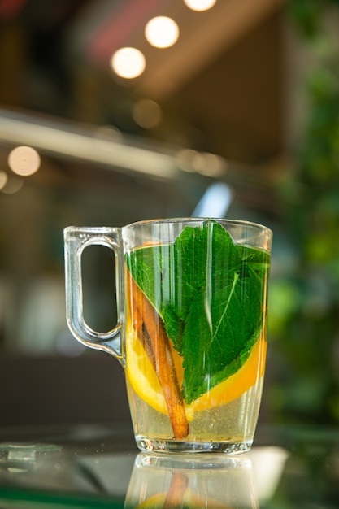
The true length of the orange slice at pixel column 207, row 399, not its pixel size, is 65 millimeters.
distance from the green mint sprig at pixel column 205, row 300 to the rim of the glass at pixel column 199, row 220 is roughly 38 millimeters
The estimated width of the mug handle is 29 millimeters.
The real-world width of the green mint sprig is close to 53 millimeters.
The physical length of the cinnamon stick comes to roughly 82 millimeters.
